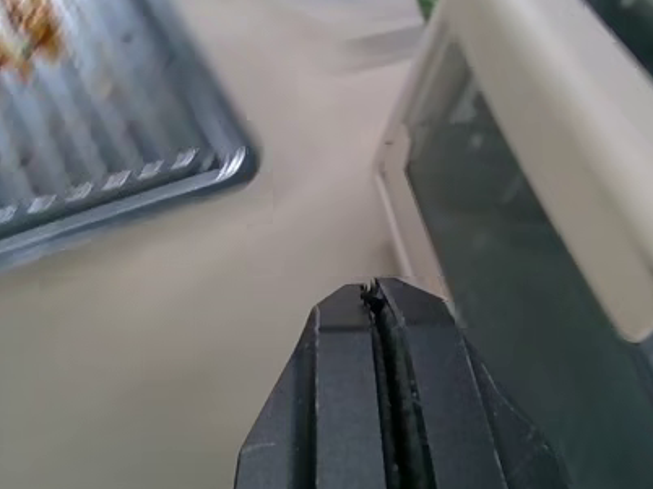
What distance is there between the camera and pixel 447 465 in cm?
6.0

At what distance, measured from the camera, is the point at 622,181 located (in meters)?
0.13

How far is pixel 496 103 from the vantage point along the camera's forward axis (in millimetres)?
168

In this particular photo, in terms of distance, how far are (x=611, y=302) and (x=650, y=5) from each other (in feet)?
0.28

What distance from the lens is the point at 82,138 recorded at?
0.29 meters

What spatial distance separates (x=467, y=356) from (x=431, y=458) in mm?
15

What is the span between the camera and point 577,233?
5.44 inches

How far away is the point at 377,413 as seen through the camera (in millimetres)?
66

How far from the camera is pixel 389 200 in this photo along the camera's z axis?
0.31m

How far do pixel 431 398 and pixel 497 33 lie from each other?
0.13 meters

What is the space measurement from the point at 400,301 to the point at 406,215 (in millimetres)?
219

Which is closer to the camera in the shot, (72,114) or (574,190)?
(574,190)

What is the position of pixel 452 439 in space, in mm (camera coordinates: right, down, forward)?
(12, 19, 63)

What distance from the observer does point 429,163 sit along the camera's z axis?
29.2 centimetres

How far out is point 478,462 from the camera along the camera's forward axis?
0.06 meters

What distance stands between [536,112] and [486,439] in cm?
10.7

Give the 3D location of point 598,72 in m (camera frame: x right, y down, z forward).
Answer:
(0.062, -0.039, 0.143)

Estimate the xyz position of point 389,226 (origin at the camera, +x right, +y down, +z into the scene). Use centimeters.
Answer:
(3.0, -0.9, 30.6)
